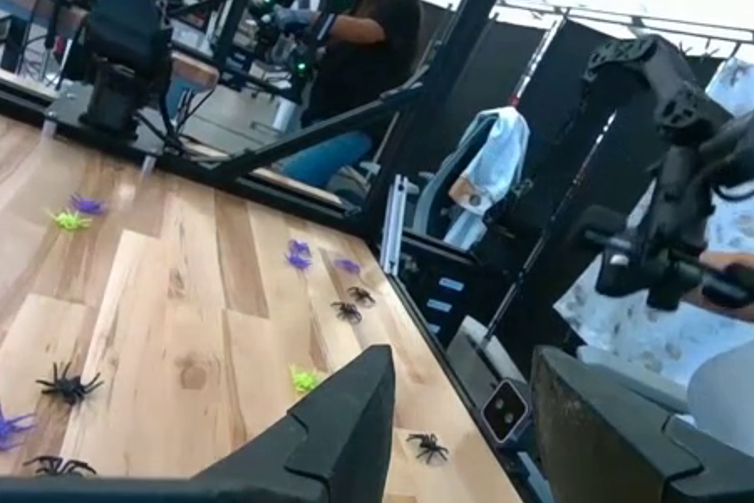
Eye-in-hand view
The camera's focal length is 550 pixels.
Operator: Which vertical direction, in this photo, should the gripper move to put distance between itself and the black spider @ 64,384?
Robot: up
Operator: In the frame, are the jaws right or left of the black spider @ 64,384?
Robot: right
